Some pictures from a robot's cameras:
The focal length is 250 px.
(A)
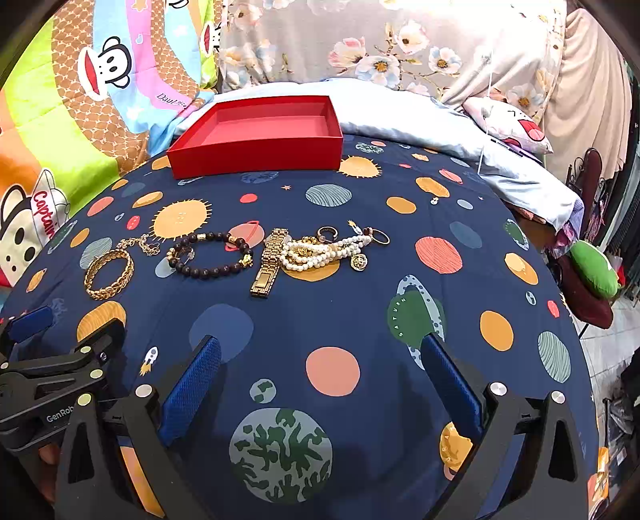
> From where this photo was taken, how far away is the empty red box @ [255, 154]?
The estimated depth of the empty red box @ [255, 154] from the camera is 28.3 cm.
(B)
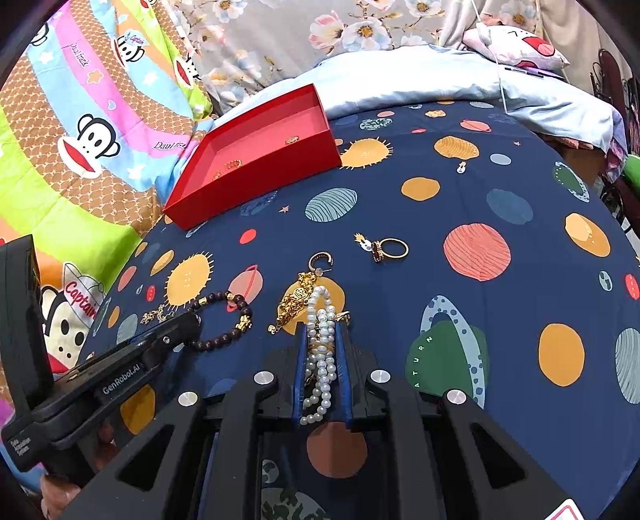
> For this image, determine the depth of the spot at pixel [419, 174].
In this image, the depth of the spot at pixel [419, 174] is roughly 20.7 cm.
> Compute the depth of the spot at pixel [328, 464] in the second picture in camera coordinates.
Measured from the camera, the spot at pixel [328, 464] in the second picture is 9.1 cm away.
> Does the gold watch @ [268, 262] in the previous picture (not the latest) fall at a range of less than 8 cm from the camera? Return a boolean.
false
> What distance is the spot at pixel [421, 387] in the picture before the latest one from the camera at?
The image puts the spot at pixel [421, 387] in the picture before the latest one at a depth of 12.1 cm.
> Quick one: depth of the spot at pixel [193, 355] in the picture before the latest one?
Seen from the camera, the spot at pixel [193, 355] in the picture before the latest one lies at a depth of 8.8 cm.
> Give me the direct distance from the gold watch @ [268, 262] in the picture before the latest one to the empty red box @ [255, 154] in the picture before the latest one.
A straight line from the gold watch @ [268, 262] in the picture before the latest one to the empty red box @ [255, 154] in the picture before the latest one would be 18.1 cm long.
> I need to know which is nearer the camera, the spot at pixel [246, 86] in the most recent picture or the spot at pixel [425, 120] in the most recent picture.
Measured from the camera, the closer of the spot at pixel [246, 86] in the most recent picture and the spot at pixel [425, 120] in the most recent picture is the spot at pixel [425, 120] in the most recent picture.
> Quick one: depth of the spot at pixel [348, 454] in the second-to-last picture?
The spot at pixel [348, 454] in the second-to-last picture lies at roughly 9.5 cm from the camera.
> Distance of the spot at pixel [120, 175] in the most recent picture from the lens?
The camera depth at the spot at pixel [120, 175] in the most recent picture is 43.5 cm.
